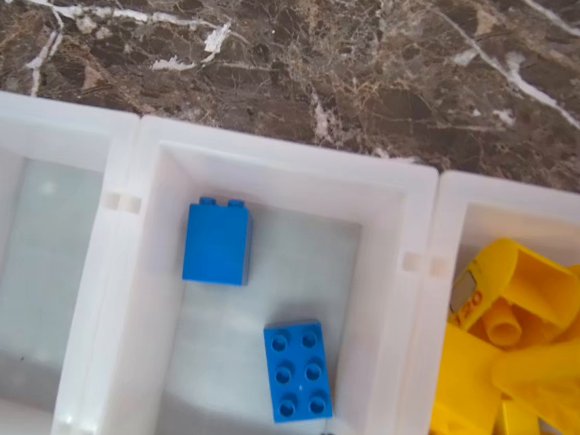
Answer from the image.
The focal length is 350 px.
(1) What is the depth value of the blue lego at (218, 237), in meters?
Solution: 0.18 meters, roughly.
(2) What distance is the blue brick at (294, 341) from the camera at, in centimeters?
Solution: It's 19 centimeters away.
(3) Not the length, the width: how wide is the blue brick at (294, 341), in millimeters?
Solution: Just about 30 millimeters.
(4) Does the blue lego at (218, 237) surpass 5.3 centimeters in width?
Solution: Nope.
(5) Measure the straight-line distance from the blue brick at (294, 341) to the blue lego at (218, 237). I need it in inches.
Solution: roughly 3 inches
